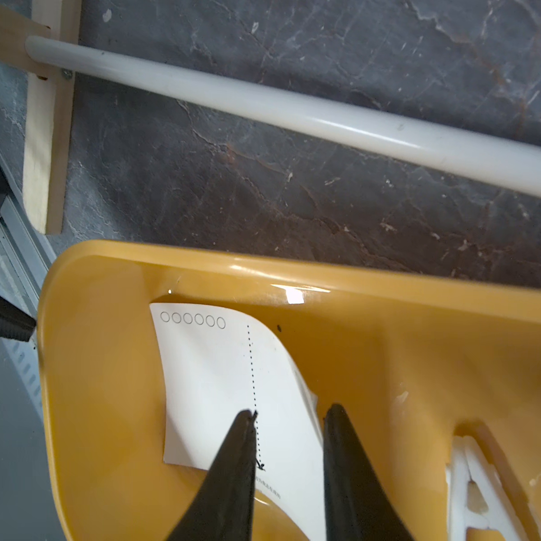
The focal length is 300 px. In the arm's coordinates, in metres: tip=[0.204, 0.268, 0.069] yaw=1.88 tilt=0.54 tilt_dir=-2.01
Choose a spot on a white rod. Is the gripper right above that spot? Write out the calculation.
White rod: pixel (386, 132)
Going straight down, the gripper lands at: (335, 359)
Offset right in the picture ≈ 0.023 m
Offset up in the picture ≈ 0.091 m
Picture right, in the arm's axes = (cos(yaw), sin(yaw)) = (cos(1.88), sin(1.88)) = (-0.304, 0.953)
Picture up, in the arm's axes = (-sin(yaw), cos(yaw)) = (-0.953, -0.304)
Move = offset right × picture right + offset up × picture up = 0.023 × (-0.304, 0.953) + 0.091 × (-0.953, -0.304) = (-0.094, -0.006) m
New position = tip + move = (0.204, 0.268) + (-0.094, -0.006) = (0.110, 0.262) m
Length of the move = √((-0.094)² + (-0.006)²) = 0.094 m
Lined up (within 0.02 m)? 0.094 ≥ 0.02, so no
